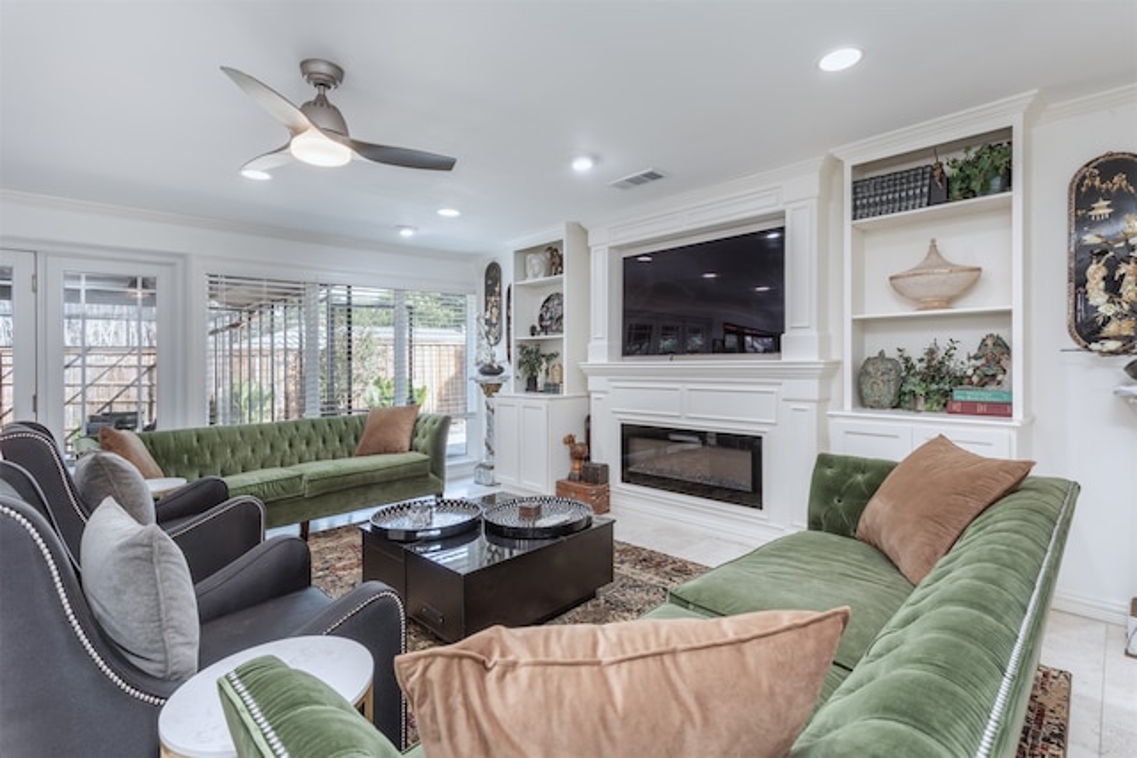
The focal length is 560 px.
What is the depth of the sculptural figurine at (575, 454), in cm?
472.7
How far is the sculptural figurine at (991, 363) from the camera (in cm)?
291.8
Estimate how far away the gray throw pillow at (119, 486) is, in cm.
199.7
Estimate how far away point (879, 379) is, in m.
3.238
